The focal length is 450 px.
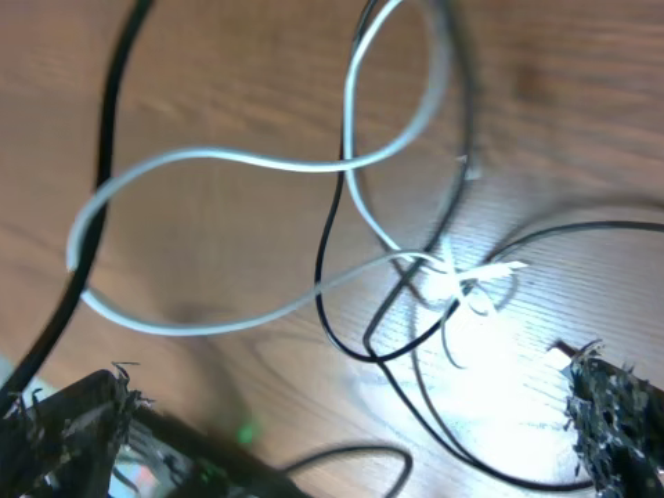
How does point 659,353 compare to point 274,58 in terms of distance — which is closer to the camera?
point 659,353

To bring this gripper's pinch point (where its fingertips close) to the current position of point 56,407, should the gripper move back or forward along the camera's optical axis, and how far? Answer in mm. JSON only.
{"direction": "back", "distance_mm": 18}

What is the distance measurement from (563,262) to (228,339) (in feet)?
1.081

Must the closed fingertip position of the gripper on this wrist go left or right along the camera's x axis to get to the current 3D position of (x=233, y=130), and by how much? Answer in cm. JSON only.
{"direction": "left", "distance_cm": 8.6}

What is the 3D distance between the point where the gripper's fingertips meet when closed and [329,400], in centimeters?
35.4

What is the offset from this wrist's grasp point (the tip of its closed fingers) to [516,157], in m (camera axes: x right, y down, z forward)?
(0.119, -0.094, 0.193)

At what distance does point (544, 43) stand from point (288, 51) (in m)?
0.181

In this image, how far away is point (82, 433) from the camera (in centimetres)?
8.3

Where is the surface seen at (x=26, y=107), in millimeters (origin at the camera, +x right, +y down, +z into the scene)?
(-356, -165, 522)

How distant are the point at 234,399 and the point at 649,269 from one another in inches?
16.17

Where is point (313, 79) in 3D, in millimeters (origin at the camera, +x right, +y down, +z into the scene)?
(-14, -128, 340)

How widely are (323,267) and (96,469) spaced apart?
0.304 meters

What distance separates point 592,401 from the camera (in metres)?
0.085

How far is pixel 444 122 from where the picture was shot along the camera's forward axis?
303mm

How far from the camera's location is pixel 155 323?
0.528 metres

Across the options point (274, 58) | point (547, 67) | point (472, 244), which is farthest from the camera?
point (274, 58)

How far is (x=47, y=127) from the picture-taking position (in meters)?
0.515

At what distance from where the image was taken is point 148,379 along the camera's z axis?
0.573 m

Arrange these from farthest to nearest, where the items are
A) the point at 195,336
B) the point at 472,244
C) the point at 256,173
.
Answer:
the point at 195,336
the point at 256,173
the point at 472,244

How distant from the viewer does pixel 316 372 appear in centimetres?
43.0

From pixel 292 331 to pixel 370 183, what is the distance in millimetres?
168

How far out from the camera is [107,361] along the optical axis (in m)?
0.607

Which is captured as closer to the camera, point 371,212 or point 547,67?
point 547,67

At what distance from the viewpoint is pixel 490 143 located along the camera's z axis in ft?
0.962

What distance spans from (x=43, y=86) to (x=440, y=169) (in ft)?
1.486

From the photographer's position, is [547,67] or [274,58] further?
[274,58]

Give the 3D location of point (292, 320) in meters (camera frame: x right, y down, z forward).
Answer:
(-0.037, 0.067, 0.424)
